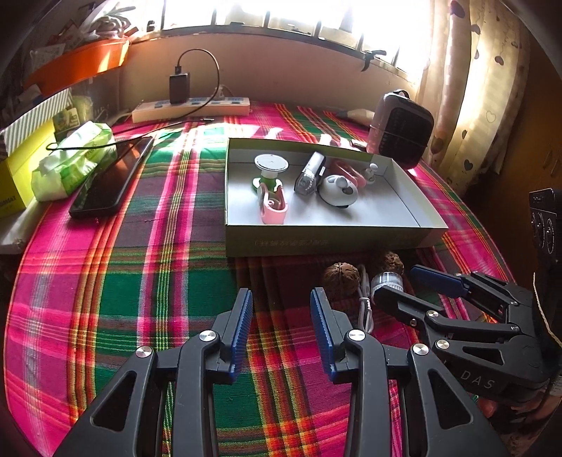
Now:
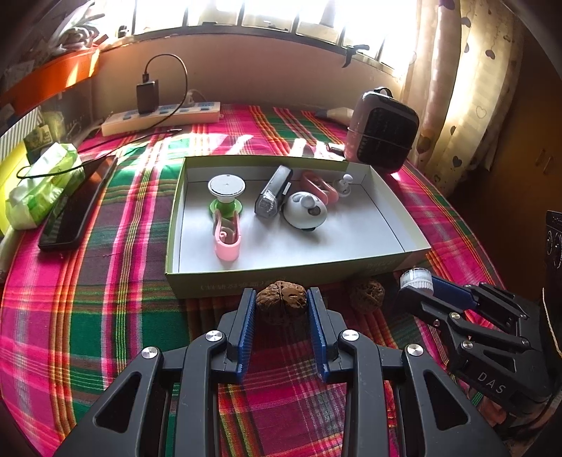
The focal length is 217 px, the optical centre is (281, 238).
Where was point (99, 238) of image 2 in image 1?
[139, 206]
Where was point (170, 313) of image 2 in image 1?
[219, 271]
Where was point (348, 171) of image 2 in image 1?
[373, 162]
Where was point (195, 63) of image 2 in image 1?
[223, 60]
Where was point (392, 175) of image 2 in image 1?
[409, 171]
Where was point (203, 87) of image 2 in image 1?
[231, 84]
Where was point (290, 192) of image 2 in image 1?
[325, 174]
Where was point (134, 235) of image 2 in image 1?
[178, 203]
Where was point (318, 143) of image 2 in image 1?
[342, 139]
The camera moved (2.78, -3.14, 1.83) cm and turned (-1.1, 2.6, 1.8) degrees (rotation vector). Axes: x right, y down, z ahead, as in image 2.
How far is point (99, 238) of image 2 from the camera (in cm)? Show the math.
Match in image 1: (139, 206)
Lens distortion: too large to triangulate
Estimated depth ≈ 15.8 cm
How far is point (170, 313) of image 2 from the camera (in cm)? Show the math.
Match in image 1: (219, 271)
Lens distortion: too large to triangulate
Estimated depth ≈ 13.6 cm
